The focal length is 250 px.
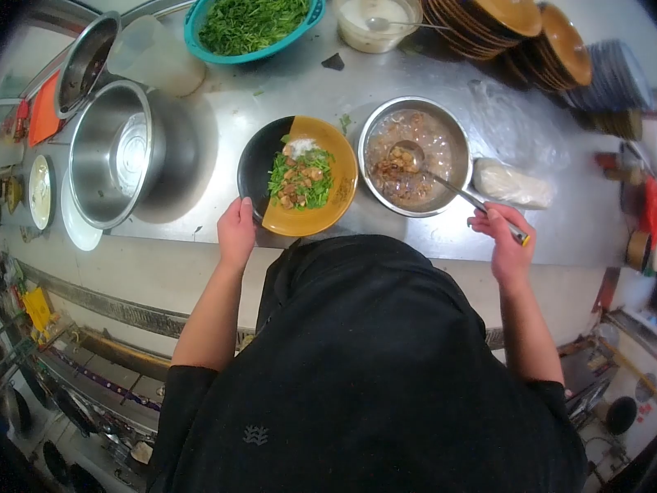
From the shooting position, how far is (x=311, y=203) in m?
0.49

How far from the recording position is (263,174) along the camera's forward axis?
47.5 cm

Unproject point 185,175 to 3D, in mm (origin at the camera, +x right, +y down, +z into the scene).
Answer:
(-331, -163, 500)

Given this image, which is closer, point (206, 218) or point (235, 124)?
point (235, 124)

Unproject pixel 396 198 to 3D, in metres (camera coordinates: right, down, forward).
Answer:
(0.137, -0.097, 0.489)

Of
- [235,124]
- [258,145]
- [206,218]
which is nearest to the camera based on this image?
[258,145]

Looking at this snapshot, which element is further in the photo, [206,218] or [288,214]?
[206,218]

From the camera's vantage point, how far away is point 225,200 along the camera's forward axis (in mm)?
519

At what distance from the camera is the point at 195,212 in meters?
0.52

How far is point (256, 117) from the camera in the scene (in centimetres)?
47.9

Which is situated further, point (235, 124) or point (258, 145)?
point (235, 124)

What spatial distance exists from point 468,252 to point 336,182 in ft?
1.24

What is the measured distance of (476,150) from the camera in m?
0.50

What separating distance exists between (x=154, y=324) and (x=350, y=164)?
1852 millimetres

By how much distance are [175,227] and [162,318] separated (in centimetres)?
139.5

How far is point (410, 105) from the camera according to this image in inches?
16.80

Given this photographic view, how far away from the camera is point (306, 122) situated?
0.43m

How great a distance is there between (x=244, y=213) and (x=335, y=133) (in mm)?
221

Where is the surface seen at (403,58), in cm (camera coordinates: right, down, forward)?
(16.5, -42.6, 43.7)

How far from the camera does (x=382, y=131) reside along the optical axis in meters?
0.45

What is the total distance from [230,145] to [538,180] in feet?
2.42

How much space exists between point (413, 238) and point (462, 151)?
0.23 meters

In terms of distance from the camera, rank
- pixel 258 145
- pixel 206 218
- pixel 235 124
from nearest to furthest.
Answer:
pixel 258 145 < pixel 235 124 < pixel 206 218
